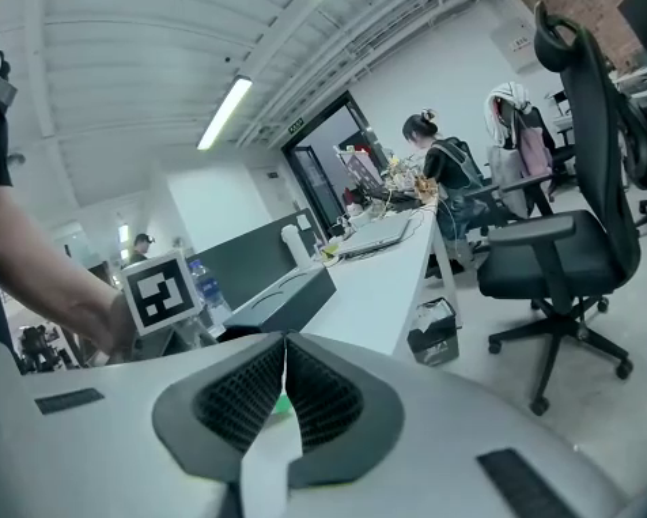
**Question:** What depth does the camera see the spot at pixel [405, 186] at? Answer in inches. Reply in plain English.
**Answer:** From the viewpoint of this photo, the spot at pixel [405, 186] is 42.0 in away.

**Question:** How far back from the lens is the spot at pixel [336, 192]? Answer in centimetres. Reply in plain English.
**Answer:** Relative to the camera, the spot at pixel [336, 192] sits at a depth of 407.1 cm.

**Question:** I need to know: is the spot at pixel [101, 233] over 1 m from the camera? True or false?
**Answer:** true

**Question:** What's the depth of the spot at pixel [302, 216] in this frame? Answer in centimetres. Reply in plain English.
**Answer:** Measured from the camera, the spot at pixel [302, 216] is 104.7 cm away.

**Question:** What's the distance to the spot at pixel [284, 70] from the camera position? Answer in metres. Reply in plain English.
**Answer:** The distance from the camera to the spot at pixel [284, 70] is 1.973 m.

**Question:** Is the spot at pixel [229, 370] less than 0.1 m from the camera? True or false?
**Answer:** true

